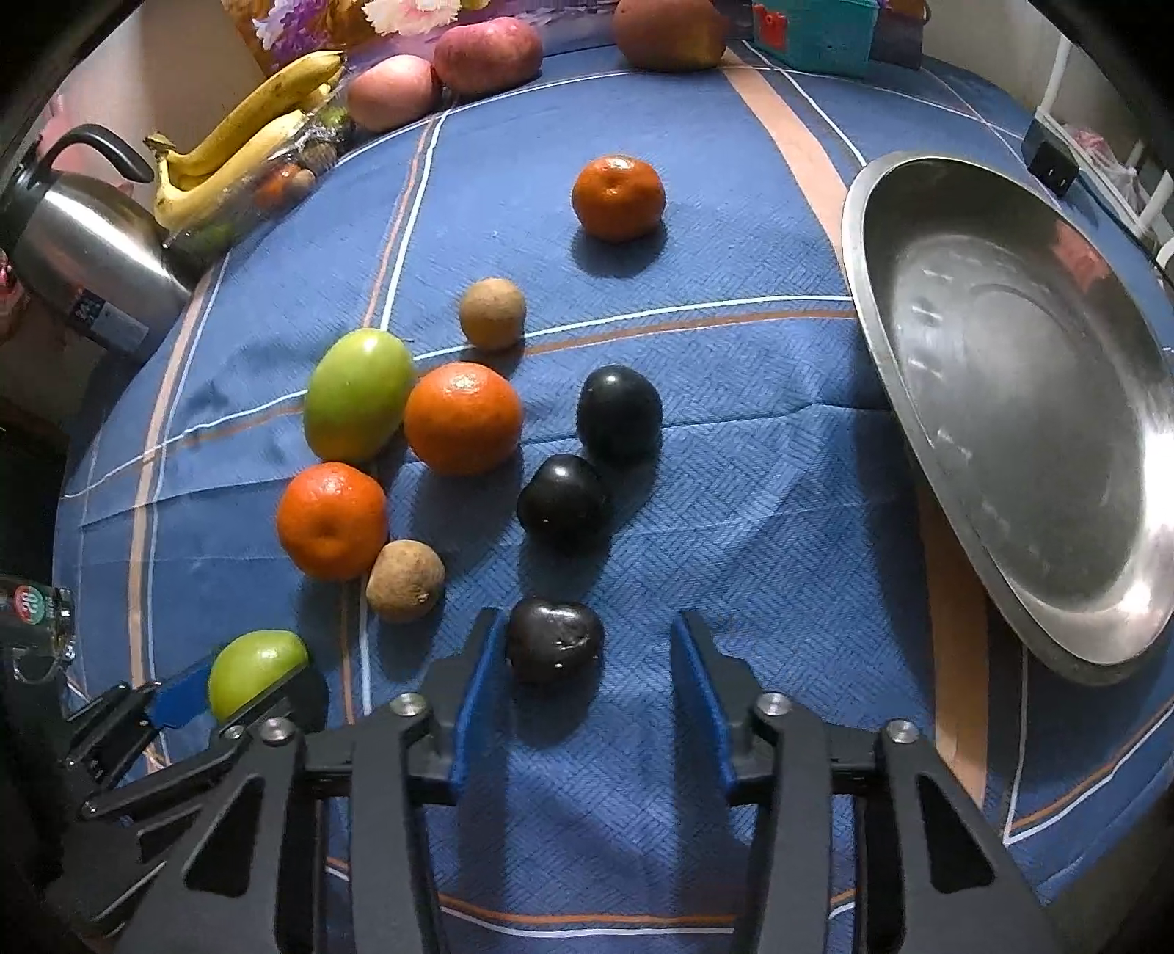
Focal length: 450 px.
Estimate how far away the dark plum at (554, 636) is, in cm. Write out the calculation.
True size ≈ 2.2 cm
Opposite edges: (548, 682), (559, 601)
Size in the image = √((559 − 548)² + (682 − 601)²) = 82 px
Depth = focal length × true size ÷ size in the image = 450 × 2.2 ÷ 82 = 12.1 cm
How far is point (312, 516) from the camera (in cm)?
12.2
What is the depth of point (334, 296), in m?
0.189
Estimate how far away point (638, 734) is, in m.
0.120
